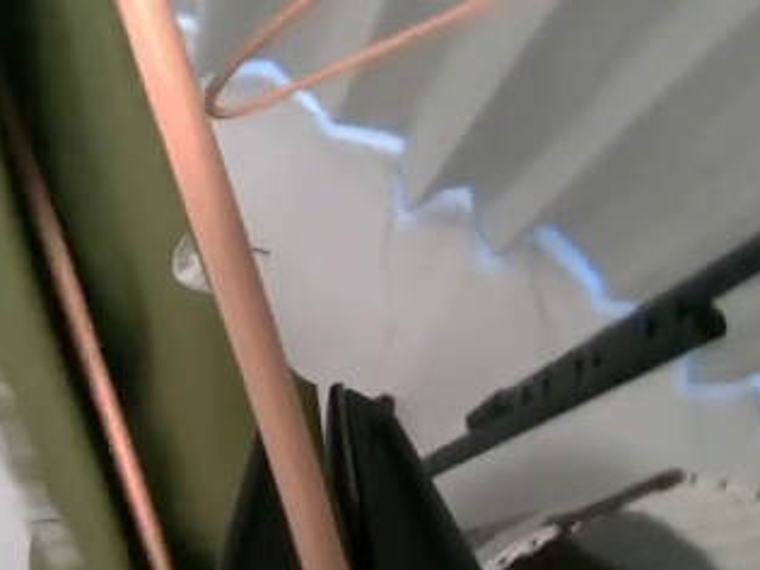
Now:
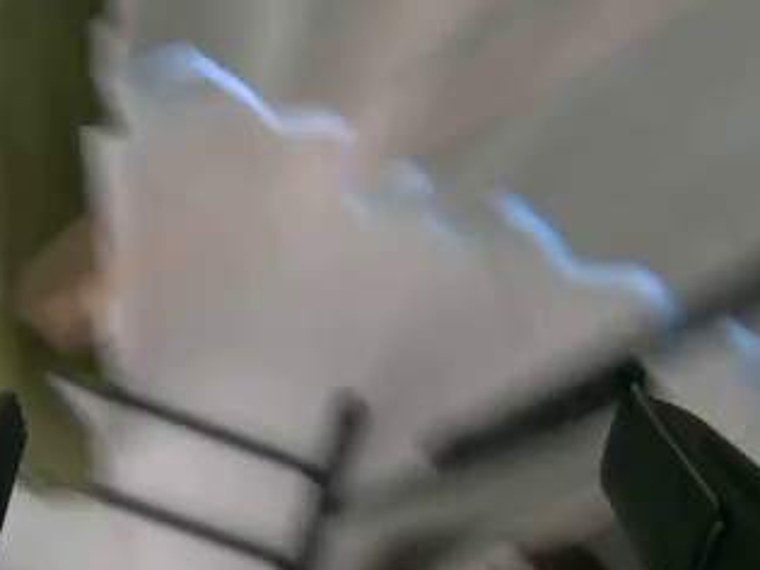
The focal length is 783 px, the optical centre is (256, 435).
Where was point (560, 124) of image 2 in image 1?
[612, 151]
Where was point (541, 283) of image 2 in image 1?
[574, 313]
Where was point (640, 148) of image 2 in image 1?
[685, 183]
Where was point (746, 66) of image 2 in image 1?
out of view
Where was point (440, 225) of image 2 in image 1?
[482, 247]
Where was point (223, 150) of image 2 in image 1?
[281, 153]
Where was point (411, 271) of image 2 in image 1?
[450, 287]
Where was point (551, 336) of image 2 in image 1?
hidden
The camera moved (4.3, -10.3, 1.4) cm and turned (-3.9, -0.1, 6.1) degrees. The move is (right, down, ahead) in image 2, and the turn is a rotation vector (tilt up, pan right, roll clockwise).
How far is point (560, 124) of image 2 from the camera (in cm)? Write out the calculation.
Same point in image 1: (612, 151)
Lens distortion: small
Corrected for the turn = (612, 151) rotated by (3.9, 0.1, -6.1) degrees = (588, 51)
Disparity in y = 51 - 124 = -73 px
Pixels from centre = 51 - 435 = -384 px
Depth = (focal length · move down - pixels from centre · move ahead) / disparity = (783 · (-10.3) - (-384) · 1.4) / (-73) = (-8064.9 - (-537.6)) / (-73) = -7527.3 / (-73) = 103.1 cm
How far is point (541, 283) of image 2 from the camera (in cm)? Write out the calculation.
Same point in image 1: (574, 313)
Lens distortion: small
Corrected for the turn = (574, 313) rotated by (3.9, 0.1, -6.1) degrees = (562, 224)
Disparity in y = 224 - 283 = -59 px
Pixels from centre = 224 - 435 = -211 px
Depth = (focal length · move down - pixels from centre · move ahead) / disparity = (783 · (-10.3) - (-211) · 1.4) / (-59) = (-8064.9 - (-295.4)) / (-59) = -7769.5 / (-59) = 131.7 cm
